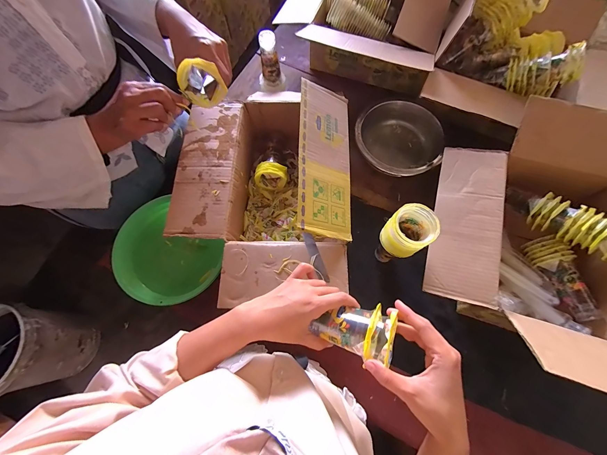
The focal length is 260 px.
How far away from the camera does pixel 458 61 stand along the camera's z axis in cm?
69.6

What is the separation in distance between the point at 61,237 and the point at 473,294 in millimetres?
1482

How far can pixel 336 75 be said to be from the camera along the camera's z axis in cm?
80.6

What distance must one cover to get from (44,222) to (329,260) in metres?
1.218

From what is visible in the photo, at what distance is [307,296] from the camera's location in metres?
0.315

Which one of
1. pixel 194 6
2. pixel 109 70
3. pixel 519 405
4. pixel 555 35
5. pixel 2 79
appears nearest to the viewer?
pixel 2 79

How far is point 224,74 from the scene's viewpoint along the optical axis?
1.385ft

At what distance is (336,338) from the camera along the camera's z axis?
1.021 feet

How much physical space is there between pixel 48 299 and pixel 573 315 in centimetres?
180.6

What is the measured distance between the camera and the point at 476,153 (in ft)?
1.853

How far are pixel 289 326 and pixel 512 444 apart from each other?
52.3 centimetres

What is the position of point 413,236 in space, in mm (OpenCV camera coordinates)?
(209, 16, 495)

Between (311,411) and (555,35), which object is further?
(555,35)

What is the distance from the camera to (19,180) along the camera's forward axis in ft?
1.225

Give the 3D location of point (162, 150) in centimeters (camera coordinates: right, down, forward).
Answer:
(-30.7, -16.7, 56.5)

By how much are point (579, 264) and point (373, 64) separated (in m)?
0.689

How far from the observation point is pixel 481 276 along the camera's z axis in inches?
18.35

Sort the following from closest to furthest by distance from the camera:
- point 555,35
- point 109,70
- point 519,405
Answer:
point 109,70, point 519,405, point 555,35

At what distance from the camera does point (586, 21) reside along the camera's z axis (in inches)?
25.99

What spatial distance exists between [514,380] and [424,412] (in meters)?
0.417

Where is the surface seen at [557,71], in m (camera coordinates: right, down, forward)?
(0.538, -0.332, 0.551)

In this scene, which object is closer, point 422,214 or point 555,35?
point 422,214

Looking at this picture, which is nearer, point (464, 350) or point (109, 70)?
point (109, 70)
